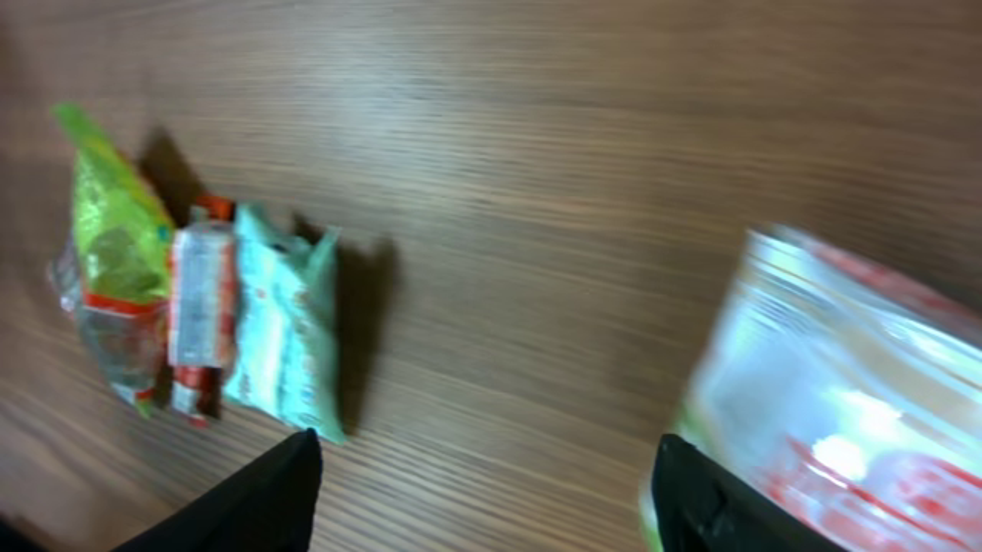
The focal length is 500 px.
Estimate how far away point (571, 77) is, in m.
0.213
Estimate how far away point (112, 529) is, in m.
0.400
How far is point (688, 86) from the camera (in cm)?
19.5
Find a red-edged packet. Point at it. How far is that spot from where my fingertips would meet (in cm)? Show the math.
Where the fingertips would meet: at (485, 457), depth ≈ 9.5 cm
Red-edged packet: at (203, 252), depth ≈ 25.5 cm
Forward = object depth − fingertip depth = 25.5 − 9.5 = 16.0 cm
Right of the fingertips ≈ -14.5 cm
Down from the fingertips ≈ -4.6 cm
Total distance = √(forward² + right² + down²) = √(16.0² + (-14.5)² + (-4.6)²) = 22.1 cm
